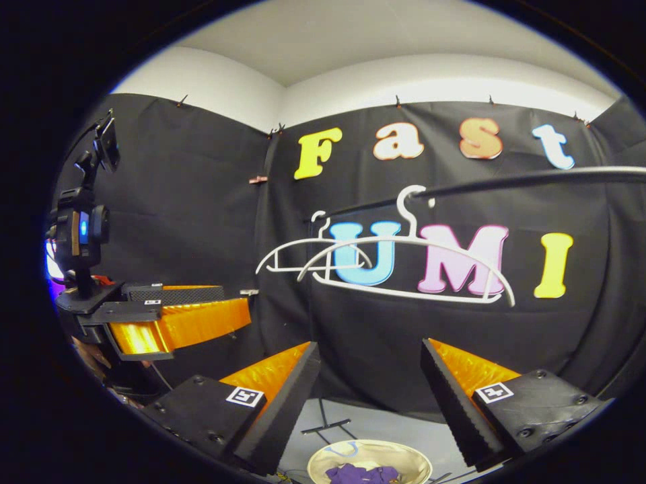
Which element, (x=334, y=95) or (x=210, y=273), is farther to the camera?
(x=334, y=95)

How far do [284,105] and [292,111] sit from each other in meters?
0.233

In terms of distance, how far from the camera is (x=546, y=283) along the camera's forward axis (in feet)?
1.464

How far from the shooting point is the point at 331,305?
3.068 ft

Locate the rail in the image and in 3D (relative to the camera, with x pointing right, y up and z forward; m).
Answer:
(539, 178), at (0.206, 0.077, 0.119)

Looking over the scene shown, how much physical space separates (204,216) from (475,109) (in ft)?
4.703

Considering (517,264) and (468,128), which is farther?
(468,128)

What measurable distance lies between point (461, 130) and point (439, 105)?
220mm

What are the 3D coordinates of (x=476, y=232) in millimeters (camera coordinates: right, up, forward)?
(553, 43, 633)

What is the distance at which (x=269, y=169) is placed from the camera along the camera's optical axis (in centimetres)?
117.8

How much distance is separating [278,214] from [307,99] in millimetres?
1350

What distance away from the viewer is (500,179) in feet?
0.538

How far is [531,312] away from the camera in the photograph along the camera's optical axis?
0.468 metres

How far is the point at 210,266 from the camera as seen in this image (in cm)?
94.7

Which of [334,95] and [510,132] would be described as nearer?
[510,132]

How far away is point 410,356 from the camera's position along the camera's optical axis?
71.7 cm

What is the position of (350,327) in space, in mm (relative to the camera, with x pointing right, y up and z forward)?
(108, -428, 877)

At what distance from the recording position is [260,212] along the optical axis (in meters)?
1.141

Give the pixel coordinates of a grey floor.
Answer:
(377, 423)

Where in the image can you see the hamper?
[369,457]
